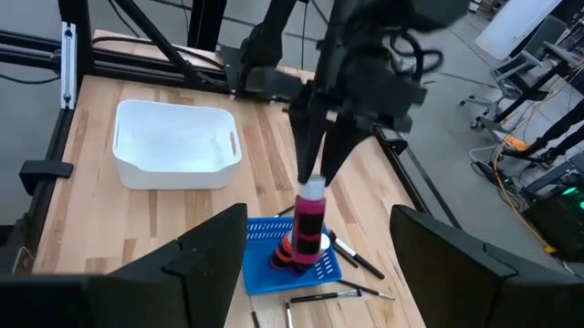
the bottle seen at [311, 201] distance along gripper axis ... 17.7 cm
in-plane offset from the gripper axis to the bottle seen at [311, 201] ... right by 0.9 cm, down by 8.6 cm
